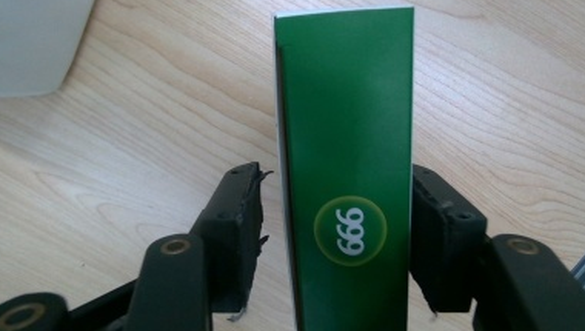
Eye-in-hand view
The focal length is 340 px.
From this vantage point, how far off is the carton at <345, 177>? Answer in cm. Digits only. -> 7.7
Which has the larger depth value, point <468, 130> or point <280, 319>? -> point <280, 319>
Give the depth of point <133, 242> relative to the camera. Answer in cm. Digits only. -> 23.6
